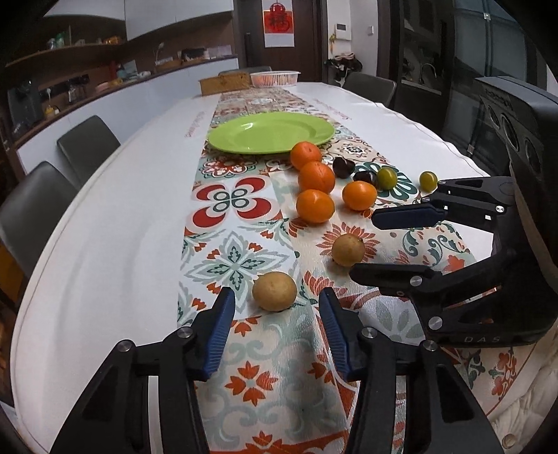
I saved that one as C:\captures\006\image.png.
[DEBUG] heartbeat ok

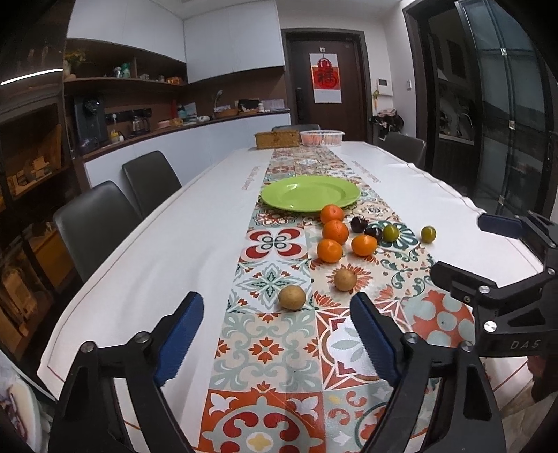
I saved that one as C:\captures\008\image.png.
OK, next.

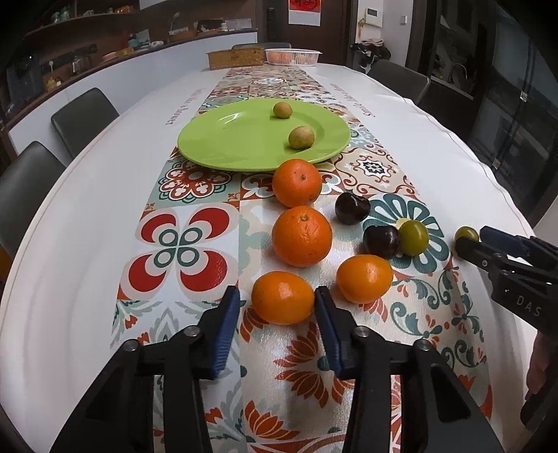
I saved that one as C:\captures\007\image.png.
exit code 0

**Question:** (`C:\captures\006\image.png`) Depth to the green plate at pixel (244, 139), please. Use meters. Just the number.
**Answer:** 0.338

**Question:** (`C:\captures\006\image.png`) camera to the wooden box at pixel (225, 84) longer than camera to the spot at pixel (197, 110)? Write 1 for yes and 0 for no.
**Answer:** 1

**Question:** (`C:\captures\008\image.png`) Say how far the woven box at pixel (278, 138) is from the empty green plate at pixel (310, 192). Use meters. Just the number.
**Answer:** 0.790

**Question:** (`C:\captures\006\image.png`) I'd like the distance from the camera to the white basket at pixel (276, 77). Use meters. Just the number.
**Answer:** 0.849

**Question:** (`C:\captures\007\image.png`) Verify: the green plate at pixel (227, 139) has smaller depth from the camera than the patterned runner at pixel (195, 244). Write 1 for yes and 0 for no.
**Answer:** 0

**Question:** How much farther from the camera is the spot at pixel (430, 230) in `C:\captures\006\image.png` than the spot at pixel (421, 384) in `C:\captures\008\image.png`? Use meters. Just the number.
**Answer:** 0.141

